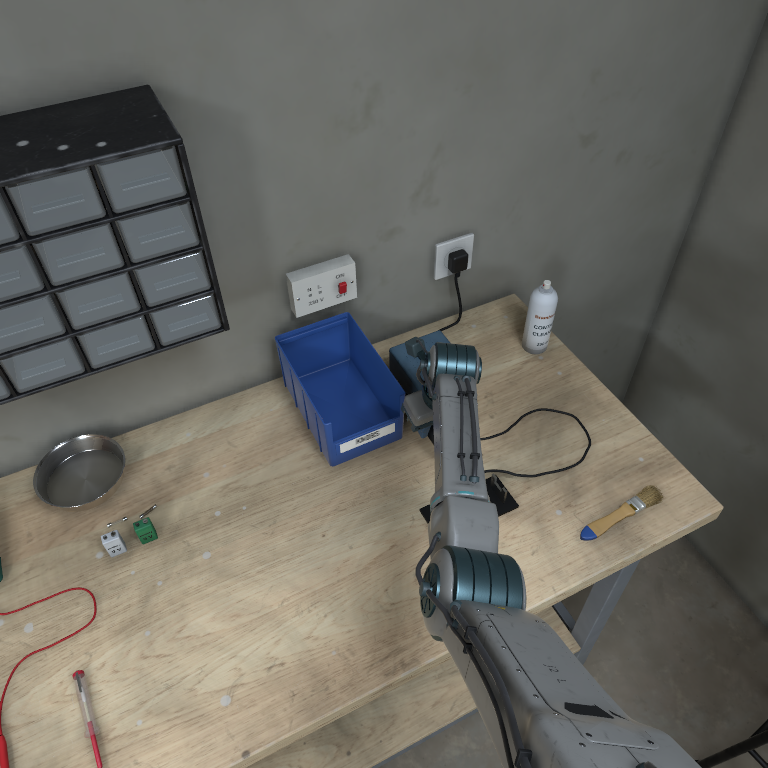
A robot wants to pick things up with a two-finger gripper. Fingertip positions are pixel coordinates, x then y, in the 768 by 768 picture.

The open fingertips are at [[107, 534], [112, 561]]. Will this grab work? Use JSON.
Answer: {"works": true}

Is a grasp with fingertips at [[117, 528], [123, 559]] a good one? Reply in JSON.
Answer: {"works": true}

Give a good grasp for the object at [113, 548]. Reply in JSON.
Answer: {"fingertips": [[99, 562], [127, 528]]}

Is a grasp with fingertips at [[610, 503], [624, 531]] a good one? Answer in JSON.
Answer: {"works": true}

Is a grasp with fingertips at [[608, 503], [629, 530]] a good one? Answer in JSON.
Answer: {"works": true}

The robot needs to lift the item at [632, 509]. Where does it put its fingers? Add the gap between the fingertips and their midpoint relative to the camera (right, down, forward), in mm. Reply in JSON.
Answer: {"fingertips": [[612, 505], [629, 525]], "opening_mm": 42, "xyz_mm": [389, 216, 1119]}

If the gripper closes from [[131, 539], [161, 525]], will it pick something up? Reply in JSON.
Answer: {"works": true}

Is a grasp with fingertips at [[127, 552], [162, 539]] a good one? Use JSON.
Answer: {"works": false, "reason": "slips"}

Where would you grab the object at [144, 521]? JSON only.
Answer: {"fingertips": [[134, 539], [159, 527]]}

